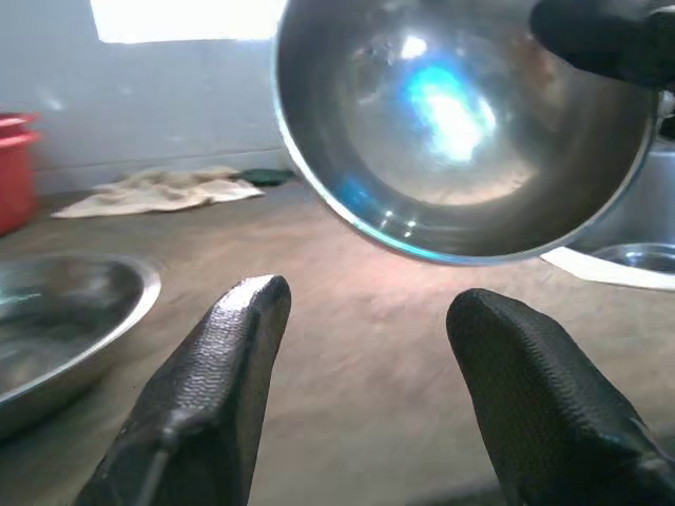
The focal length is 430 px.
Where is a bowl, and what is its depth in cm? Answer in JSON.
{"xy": [446, 136], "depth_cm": 19.9}
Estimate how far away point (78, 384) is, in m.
0.181
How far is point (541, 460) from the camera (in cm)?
6.3
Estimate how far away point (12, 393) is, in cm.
15.3
